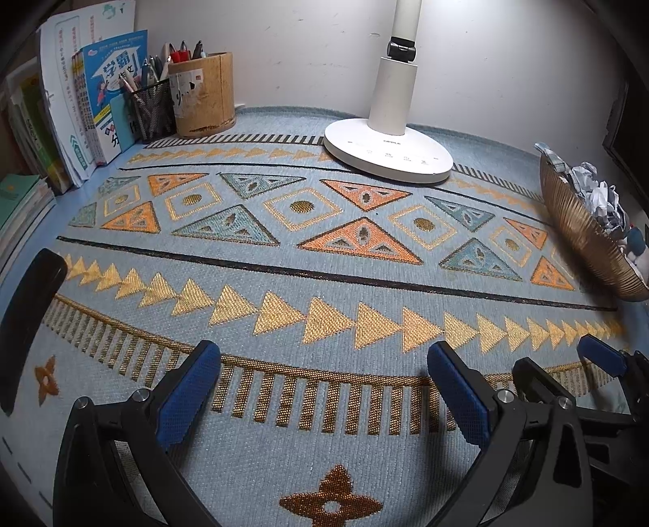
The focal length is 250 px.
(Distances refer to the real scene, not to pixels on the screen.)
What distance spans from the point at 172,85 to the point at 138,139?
0.141 meters

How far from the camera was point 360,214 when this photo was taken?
191 millimetres

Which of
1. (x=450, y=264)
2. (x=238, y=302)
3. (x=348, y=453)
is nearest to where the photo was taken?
(x=348, y=453)

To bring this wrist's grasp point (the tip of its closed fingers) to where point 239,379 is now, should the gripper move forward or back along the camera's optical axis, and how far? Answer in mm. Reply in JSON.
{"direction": "back", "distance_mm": 22}

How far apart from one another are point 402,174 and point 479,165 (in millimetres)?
187

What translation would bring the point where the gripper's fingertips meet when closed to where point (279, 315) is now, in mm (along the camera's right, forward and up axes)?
(-23, 2, 11)

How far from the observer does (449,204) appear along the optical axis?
215 millimetres

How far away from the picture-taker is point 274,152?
251mm

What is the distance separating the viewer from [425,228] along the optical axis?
0.613ft

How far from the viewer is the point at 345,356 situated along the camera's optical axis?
0.395 feet

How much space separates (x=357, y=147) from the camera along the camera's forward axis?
0.236 m

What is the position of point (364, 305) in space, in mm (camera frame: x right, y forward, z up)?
(25, 140, -20)

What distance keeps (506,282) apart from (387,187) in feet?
0.445

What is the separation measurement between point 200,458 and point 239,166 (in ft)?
0.803

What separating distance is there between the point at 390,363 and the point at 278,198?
0.151 m

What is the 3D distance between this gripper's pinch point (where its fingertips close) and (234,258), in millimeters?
75

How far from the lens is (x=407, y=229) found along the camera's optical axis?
0.603ft

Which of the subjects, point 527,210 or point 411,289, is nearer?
point 411,289

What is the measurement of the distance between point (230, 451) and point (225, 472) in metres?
0.012

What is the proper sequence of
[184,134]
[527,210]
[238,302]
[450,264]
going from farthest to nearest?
1. [184,134]
2. [527,210]
3. [450,264]
4. [238,302]

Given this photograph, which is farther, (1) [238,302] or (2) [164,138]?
(2) [164,138]

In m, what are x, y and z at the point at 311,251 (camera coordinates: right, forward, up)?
(-0.007, 0.162, 0.012)

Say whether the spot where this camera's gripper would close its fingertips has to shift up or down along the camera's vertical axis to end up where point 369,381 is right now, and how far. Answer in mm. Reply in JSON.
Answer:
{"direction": "down", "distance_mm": 20}

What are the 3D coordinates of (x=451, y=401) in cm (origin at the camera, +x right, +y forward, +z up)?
(5.2, 8.0, -5.2)

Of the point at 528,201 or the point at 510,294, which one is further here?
the point at 528,201

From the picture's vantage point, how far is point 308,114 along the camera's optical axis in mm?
324

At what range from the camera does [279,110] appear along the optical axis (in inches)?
12.88
